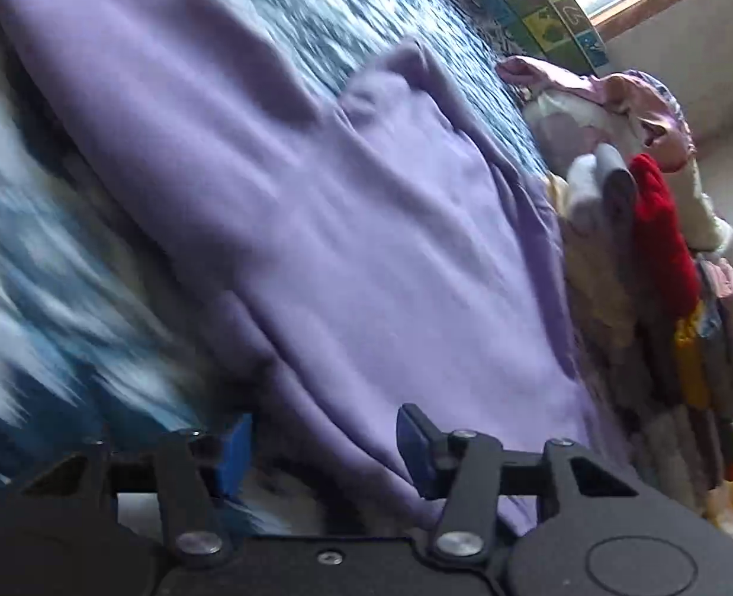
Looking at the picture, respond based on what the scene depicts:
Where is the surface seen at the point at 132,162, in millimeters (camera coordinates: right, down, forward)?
(-81, -48, 134)

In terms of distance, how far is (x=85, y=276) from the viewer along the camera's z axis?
0.127m

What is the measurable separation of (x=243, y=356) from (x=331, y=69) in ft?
0.896

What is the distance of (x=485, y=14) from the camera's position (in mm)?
1459

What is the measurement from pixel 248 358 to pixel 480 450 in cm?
8.8

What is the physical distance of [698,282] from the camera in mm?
569

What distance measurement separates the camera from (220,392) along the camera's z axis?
149 millimetres

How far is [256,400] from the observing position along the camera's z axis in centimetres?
15.4

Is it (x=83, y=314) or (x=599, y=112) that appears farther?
(x=599, y=112)

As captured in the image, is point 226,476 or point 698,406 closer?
point 226,476

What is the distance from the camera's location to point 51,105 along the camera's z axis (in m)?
0.124

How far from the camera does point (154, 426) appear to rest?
0.417 ft

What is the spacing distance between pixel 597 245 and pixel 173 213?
0.554 m

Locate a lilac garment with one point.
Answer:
(328, 197)

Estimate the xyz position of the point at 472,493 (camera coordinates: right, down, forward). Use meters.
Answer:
(0.020, 0.036, 0.074)

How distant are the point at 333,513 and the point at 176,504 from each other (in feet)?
0.341

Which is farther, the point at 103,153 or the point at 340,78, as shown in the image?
the point at 340,78

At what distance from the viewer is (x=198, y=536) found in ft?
0.188
